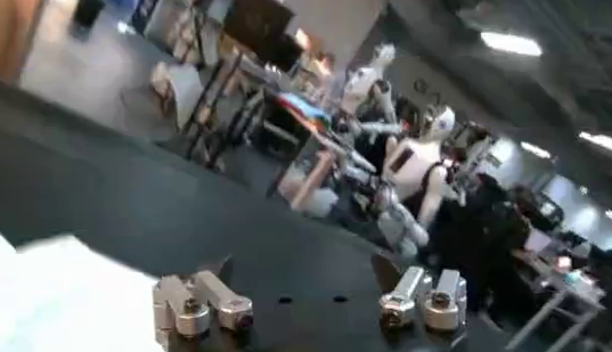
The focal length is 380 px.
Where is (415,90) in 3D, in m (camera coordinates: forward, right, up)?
(5.607, 1.605, 1.259)

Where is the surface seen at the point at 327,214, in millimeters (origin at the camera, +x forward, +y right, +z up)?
(3342, 188, -340)

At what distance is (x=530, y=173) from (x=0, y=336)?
6.166 m

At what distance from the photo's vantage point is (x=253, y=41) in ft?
7.761

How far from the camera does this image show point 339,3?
5.542 meters

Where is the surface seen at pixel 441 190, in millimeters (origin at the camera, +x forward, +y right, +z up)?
(2125, 750, -81)

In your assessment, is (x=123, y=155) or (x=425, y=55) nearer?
(x=123, y=155)

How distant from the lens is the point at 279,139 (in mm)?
4363

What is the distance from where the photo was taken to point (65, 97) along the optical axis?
8.157ft

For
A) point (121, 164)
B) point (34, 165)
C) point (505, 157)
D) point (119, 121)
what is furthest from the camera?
point (505, 157)

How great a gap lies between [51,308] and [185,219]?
0.678ft

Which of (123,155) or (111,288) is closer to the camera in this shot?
(111,288)

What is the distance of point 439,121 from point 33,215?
2104 mm

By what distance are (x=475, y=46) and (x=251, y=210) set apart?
18.844ft

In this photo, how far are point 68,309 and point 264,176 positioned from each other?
320.7 centimetres

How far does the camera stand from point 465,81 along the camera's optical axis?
5527 millimetres

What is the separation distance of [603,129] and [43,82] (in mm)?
6393

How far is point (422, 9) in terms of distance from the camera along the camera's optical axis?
5416 mm

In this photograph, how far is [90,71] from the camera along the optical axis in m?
3.165

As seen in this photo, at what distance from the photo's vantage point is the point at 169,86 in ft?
11.915

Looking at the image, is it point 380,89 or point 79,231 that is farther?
point 380,89

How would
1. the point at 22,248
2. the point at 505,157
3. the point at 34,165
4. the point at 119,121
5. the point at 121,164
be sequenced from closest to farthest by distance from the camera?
the point at 22,248 < the point at 34,165 < the point at 121,164 < the point at 119,121 < the point at 505,157

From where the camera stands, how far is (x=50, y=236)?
0.319m
